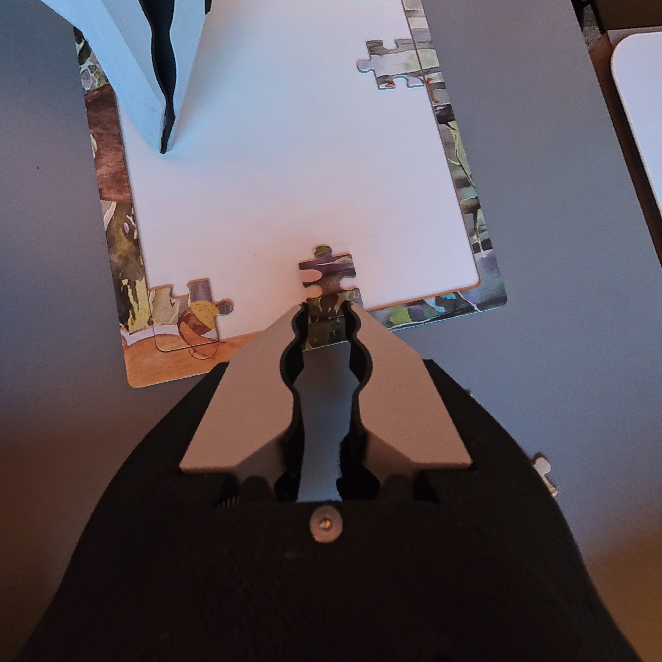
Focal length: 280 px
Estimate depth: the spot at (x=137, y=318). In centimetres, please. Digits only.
14.7
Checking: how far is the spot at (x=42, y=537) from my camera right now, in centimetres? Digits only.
13.1
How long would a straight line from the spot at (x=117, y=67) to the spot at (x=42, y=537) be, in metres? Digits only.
0.215
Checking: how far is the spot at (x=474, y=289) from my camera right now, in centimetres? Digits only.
16.8
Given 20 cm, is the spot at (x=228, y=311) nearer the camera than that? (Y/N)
Y
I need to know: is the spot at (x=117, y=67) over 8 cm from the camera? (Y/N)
Y
